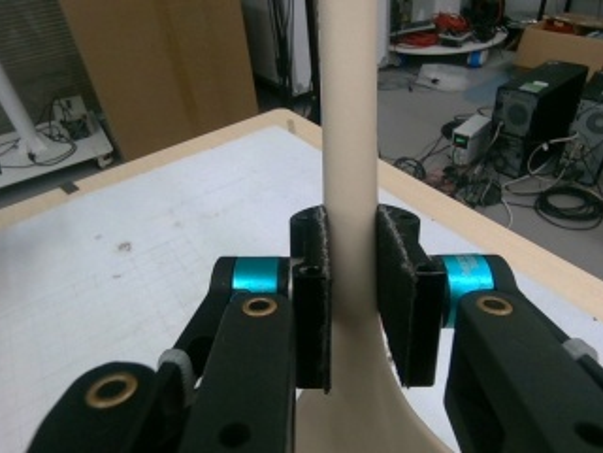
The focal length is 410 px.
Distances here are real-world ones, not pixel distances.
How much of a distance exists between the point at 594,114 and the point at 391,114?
1030 mm

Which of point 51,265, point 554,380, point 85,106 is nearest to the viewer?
point 554,380

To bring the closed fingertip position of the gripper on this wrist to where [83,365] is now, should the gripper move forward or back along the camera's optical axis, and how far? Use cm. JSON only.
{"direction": "forward", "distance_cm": 28.9}

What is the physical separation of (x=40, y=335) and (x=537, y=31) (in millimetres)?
2637

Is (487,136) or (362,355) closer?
(362,355)

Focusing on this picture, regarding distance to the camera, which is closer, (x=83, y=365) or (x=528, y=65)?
(x=83, y=365)

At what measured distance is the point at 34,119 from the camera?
233.1 cm

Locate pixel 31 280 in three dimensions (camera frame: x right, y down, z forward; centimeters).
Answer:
(-33.4, 6.7, 50.8)

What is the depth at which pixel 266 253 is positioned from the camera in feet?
1.64

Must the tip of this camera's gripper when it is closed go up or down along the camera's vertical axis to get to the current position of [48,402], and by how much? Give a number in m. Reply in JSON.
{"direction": "down", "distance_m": 0.152}

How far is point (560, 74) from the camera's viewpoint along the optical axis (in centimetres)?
153.9

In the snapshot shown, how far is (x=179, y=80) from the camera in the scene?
1996 millimetres

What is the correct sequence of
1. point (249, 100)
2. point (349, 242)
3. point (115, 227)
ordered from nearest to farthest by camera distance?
point (349, 242)
point (115, 227)
point (249, 100)

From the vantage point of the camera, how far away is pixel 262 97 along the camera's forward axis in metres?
2.49

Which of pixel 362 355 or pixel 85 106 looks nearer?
pixel 362 355

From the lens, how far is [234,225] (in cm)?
55.2

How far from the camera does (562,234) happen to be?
1.38 meters

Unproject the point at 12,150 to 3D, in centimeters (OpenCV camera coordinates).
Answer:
(-154.3, -40.7, 219.2)

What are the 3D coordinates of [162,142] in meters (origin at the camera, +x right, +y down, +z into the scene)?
(-0.714, -0.434, 2.123)

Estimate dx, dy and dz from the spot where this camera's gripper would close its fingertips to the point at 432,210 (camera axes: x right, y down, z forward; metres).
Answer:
(0.168, -0.030, 0.442)

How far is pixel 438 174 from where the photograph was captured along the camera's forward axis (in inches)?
68.82

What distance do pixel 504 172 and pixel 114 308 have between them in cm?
163.0

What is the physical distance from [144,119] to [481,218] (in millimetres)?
1878

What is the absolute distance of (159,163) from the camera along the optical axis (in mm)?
736

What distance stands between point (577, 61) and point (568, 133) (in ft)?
2.80

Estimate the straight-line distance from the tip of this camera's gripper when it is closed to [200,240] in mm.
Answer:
444

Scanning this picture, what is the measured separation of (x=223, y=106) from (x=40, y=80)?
1048 millimetres
